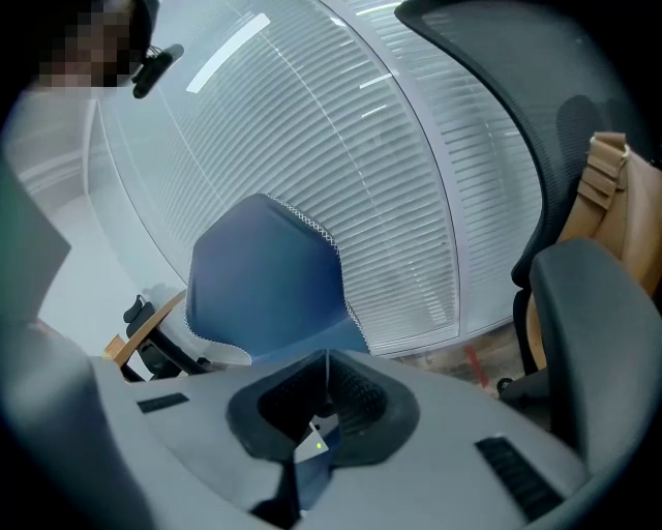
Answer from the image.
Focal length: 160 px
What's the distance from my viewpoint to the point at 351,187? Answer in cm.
About 31.7 centimeters.
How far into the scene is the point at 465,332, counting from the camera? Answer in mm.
About 471 millimeters.
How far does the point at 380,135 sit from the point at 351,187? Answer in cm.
About 12.5 centimeters.
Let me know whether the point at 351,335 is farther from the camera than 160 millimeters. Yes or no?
Yes.
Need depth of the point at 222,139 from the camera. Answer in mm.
About 281 millimeters.
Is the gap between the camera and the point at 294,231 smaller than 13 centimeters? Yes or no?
No.
